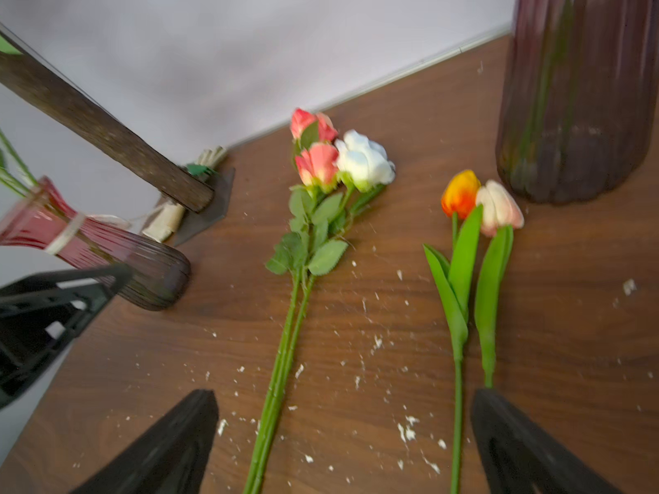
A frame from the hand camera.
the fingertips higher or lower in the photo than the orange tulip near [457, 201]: lower
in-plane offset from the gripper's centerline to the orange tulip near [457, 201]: right by 11.5 centimetres, up by 0.6 centimetres
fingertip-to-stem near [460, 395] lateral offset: right by 9.2 centimetres
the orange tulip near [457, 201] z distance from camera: 26.7 centimetres
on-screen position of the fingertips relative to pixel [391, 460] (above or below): above
